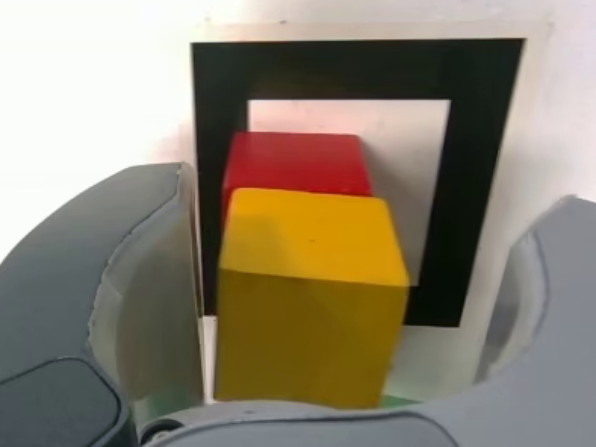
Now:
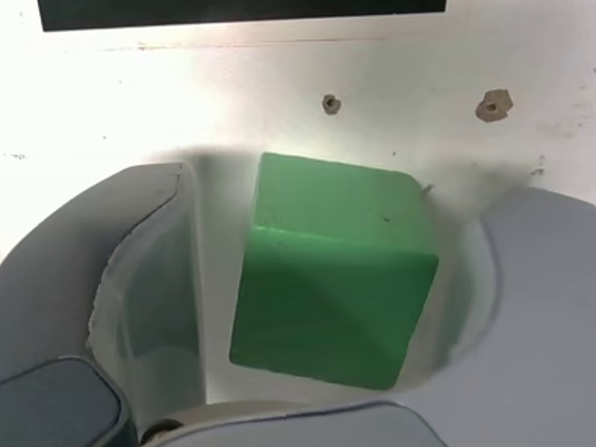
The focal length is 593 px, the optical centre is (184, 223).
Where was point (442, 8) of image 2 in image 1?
[456, 327]
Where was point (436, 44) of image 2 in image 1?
[451, 343]
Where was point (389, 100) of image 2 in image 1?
[420, 368]
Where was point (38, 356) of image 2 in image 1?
on the gripper
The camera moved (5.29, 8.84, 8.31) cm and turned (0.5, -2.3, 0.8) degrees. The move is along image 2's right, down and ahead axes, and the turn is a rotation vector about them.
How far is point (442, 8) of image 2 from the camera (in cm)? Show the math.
In image 1: (456, 327)
Lens distortion: small
With the camera's turn undone = (456, 327) rotated by (-0.5, 2.3, -0.8) degrees = (487, 330)
Shift in y = 330 - 8 = 322 px
Pixels from centre = 330 - 223 = 107 px
Depth = (focal length * move down - pixels from centre * move ahead) / shift = (593 * 8.84 - 107 * 8.31) / 322 = (5242.12 - 889.17) / 322 = 4352.95 / 322 = 13.5 cm
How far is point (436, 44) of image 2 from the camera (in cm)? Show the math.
In image 1: (451, 343)
Lens distortion: small
With the camera's turn undone = (451, 343) rotated by (-0.5, 2.3, -0.8) degrees = (482, 347)
Shift in y = 347 - 44 = 303 px
Pixels from centre = 347 - 223 = 124 px
Depth = (focal length * move down - pixels from centre * move ahead) / shift = (593 * 8.84 - 124 * 8.31) / 303 = (5242.12 - 1030.44) / 303 = 4211.68 / 303 = 13.9 cm
